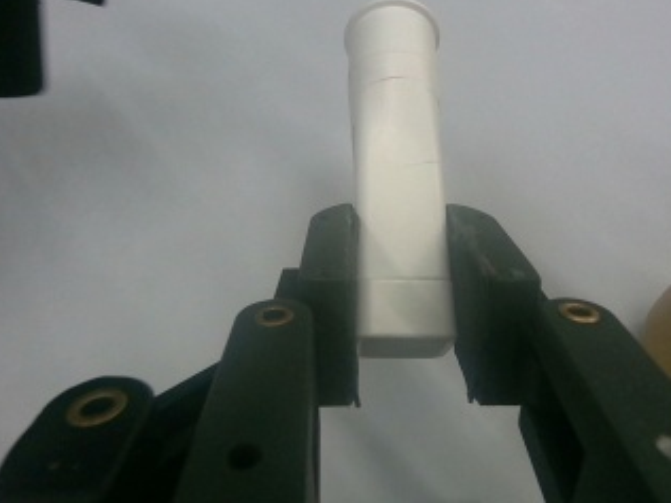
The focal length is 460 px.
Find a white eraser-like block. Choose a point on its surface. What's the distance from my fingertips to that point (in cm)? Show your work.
Where the fingertips would meet: pixel (403, 275), depth ~ 11.2 cm
White eraser-like block: pixel (406, 317), depth ~ 7.7 cm
Ahead = object depth - fingertip depth = 7.7 - 11.2 = -3.5 cm
Right of the fingertips ~ -0.2 cm
Down from the fingertips ~ 0.5 cm
Total distance = sqrt(ahead**2 + right**2 + down**2) = sqrt((-3.5)**2 + (-0.2)**2 + 0.5**2) = 3.5 cm
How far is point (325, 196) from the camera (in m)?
0.172
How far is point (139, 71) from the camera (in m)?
0.208
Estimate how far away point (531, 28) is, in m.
0.230
